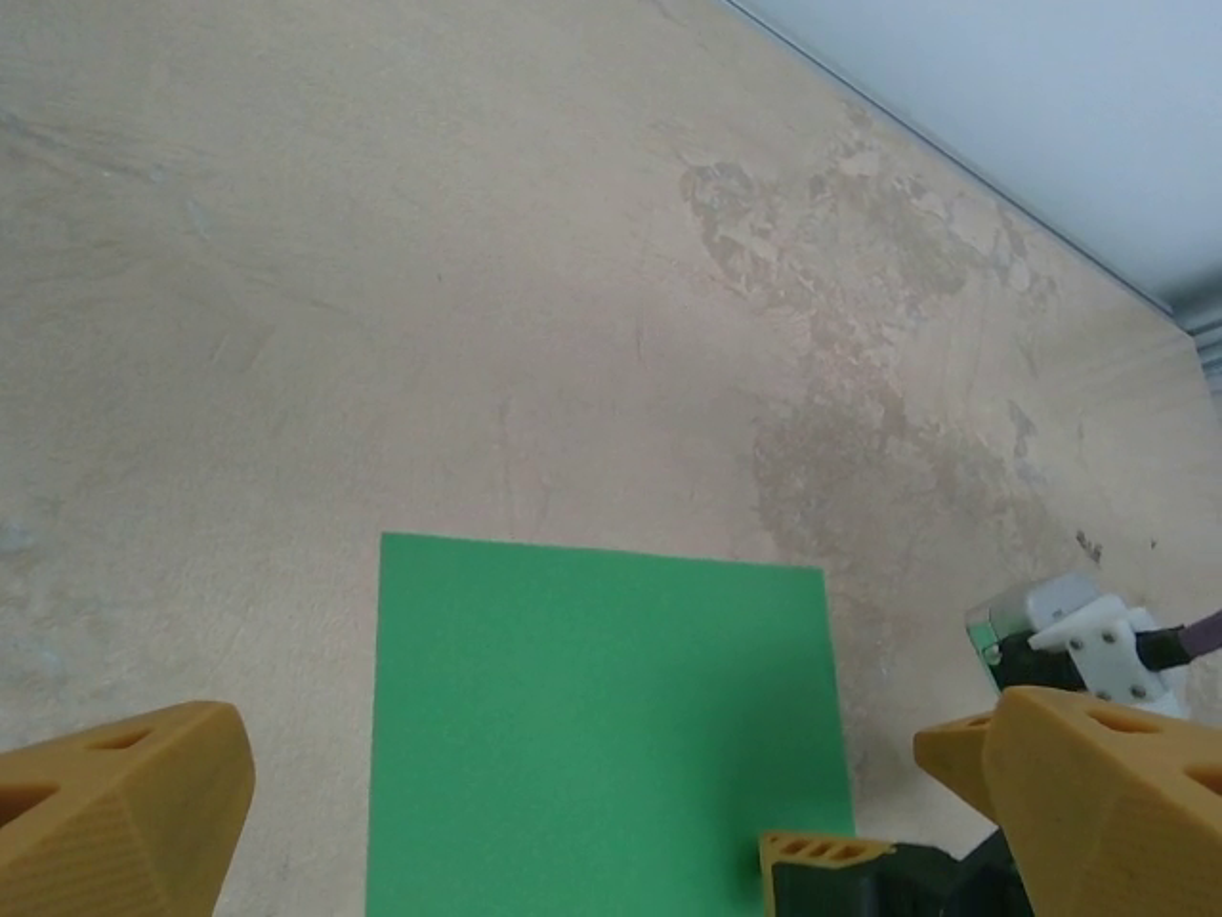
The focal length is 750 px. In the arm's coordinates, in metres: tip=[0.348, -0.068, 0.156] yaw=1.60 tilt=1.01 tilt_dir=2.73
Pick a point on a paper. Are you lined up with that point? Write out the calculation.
Paper: pixel (573, 709)
Spot straight below the gripper: (320, 752)
Error right in the image ≈ 0.079 m
Error up in the image ≈ 0.015 m
Image right, in the arm's axes = (cos(yaw), sin(yaw)) = (cos(1.60), sin(1.60)) = (-0.029, 1.000)
Image up, in the arm's axes = (-sin(yaw), cos(yaw)) = (-1.000, -0.029)
Move = error right × image right + error up × image up = 0.079 × (-0.029, 1.000) + 0.015 × (-1.000, -0.029) = (-0.017, 0.079) m
Goal = tip + move = (0.348, -0.068) + (-0.017, 0.079) = (0.331, 0.011) m
Distance to move = √((-0.017)² + 0.079²) = 0.081 m
Lined up (within 0.02 m)? 0.081 ≥ 0.02, so no
